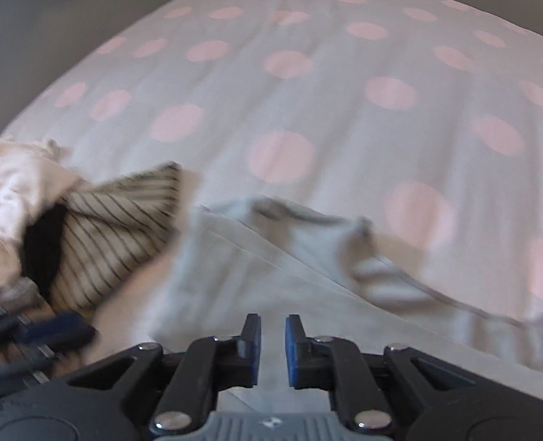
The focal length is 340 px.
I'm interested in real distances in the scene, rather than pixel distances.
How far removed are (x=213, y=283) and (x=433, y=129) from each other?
296 millimetres

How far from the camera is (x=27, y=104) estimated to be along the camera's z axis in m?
1.095

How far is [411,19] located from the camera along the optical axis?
53.7 cm

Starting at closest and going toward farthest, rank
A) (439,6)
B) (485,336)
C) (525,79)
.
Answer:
(485,336)
(525,79)
(439,6)

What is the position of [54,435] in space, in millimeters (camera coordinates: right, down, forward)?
(-39, 37, 42)

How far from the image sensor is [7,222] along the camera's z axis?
0.283 meters

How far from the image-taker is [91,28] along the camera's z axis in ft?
3.943

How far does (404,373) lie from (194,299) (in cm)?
22.2

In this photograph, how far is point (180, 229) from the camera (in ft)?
1.030

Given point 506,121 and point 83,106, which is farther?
point 83,106

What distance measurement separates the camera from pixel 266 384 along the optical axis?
0.221m

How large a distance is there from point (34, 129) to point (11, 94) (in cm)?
88.4

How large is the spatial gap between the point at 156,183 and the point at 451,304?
0.295 metres

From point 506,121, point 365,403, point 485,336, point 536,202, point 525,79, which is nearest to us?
point 365,403

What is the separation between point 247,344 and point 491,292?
0.251 meters

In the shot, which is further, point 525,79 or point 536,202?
point 525,79

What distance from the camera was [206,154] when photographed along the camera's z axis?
0.365m

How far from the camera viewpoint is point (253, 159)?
0.353 metres

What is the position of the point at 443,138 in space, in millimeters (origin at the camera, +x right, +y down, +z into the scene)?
(197, -96, 348)

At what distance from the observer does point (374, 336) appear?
24.0 cm

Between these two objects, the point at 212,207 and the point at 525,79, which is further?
the point at 525,79

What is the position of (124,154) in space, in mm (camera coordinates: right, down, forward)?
(-181, -83, 388)

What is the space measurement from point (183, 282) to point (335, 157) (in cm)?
19.3
